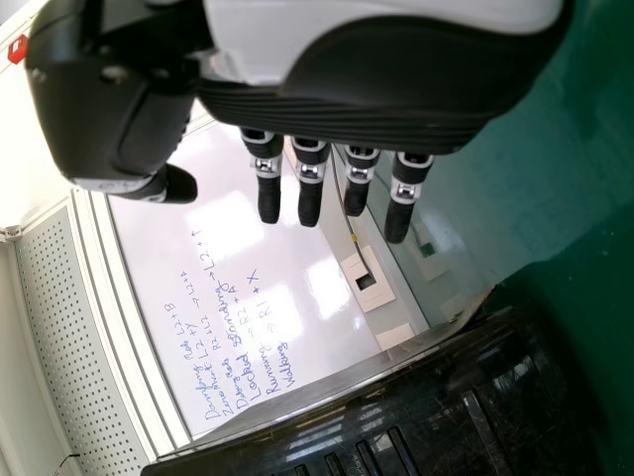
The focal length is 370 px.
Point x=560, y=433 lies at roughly 0.16 metres from the camera.
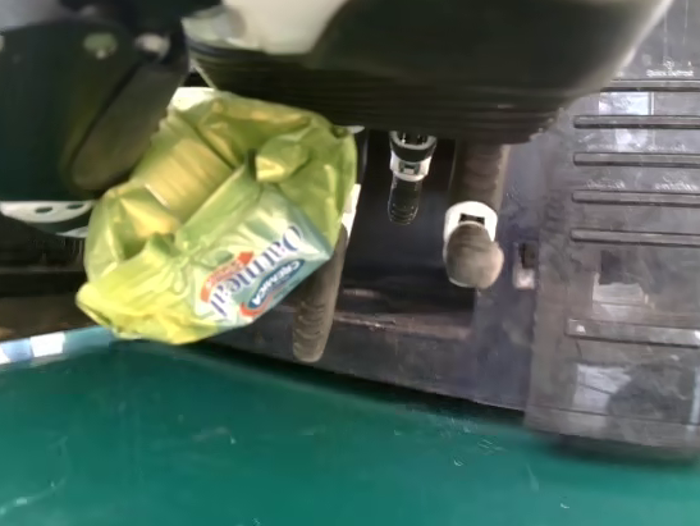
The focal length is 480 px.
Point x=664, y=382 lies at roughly 0.18 metres from the camera.
